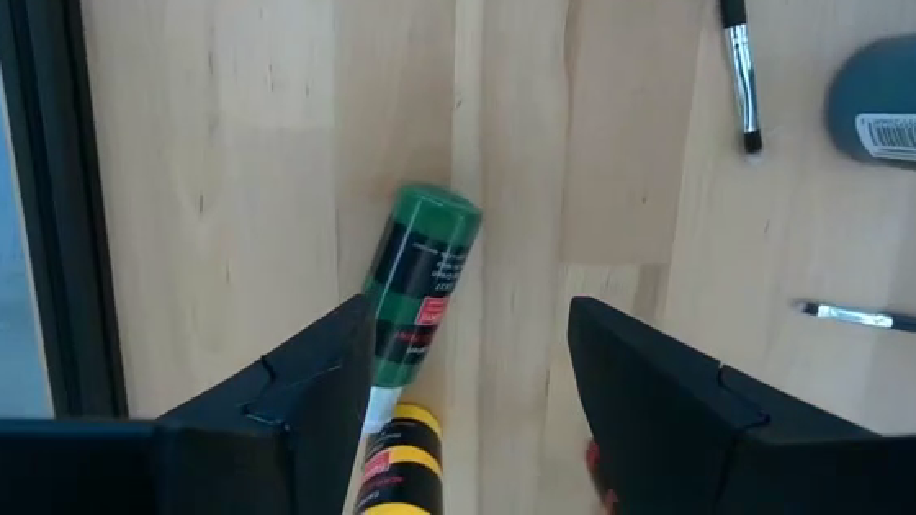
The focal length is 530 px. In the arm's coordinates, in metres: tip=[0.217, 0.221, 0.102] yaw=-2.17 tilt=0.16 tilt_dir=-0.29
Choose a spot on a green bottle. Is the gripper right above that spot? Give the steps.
Green bottle: at (421, 282)
Spot straight below the gripper: (462, 232)
Offset right in the image: about -0.015 m
Offset up in the image: about -0.017 m
Image right, in the arm's axes = (cos(yaw), sin(yaw)) = (cos(-2.17), sin(-2.17)) = (-0.564, -0.826)
Image up, in the arm's axes = (-sin(yaw), cos(yaw)) = (0.826, -0.564)
Move = offset right * image right + offset up * image up = -0.015 * (-0.564, -0.826) + (-0.017) * (0.826, -0.564) = (-0.006, 0.022) m
New position = tip + move = (0.217, 0.221) + (-0.006, 0.022) = (0.211, 0.243) m
Distance to move = sqrt((-0.006)^2 + 0.022^2) = 0.023 m
Lined up (within 0.02 m)? 0.023 >= 0.02, so no
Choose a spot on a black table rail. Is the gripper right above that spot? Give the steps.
Black table rail: at (49, 172)
Spot straight below the gripper: (462, 232)
Offset right in the image: about -0.161 m
Offset up in the image: about 0.022 m
Image right, in the arm's axes = (cos(yaw), sin(yaw)) = (cos(-2.17), sin(-2.17)) = (-0.564, -0.826)
Image up, in the arm's axes = (-sin(yaw), cos(yaw)) = (0.826, -0.564)
Move = offset right * image right + offset up * image up = -0.161 * (-0.564, -0.826) + 0.022 * (0.826, -0.564) = (0.109, 0.121) m
New position = tip + move = (0.217, 0.221) + (0.109, 0.121) = (0.326, 0.342) m
Distance to move = sqrt(0.109^2 + 0.121^2) = 0.163 m
Lined up (within 0.02 m)? 0.163 >= 0.02, so no
